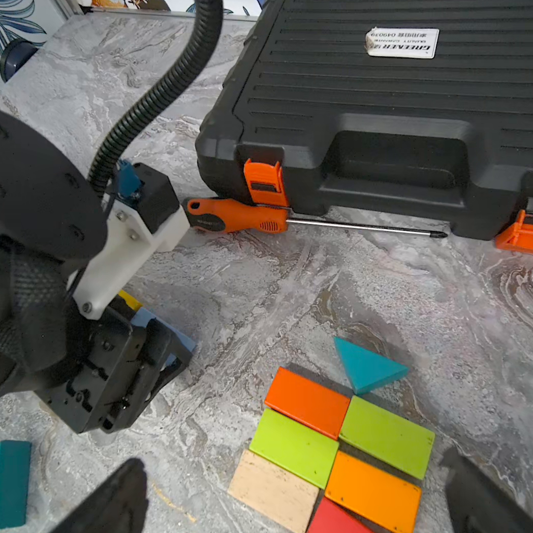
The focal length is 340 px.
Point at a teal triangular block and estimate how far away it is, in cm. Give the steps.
Location: (372, 371)
Endpoints: (355, 393), (373, 352)
Span in the image = sqrt((373 - 355)^2 + (393 - 352)^2) = 45 px
True span: about 3.0 cm
Depth = focal length * true span / span in the image = 340 * 3.0 / 45 = 22.7 cm
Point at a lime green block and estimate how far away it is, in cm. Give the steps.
Location: (288, 443)
Endpoints: (257, 429), (331, 466)
Span in the image = sqrt((331 - 257)^2 + (466 - 429)^2) = 83 px
True span: about 5.9 cm
Depth = focal length * true span / span in the image = 340 * 5.9 / 83 = 24.2 cm
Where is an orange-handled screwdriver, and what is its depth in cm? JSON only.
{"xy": [213, 215], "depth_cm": 33.1}
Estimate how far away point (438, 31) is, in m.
0.325
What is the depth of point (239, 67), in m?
0.345
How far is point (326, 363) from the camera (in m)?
0.282
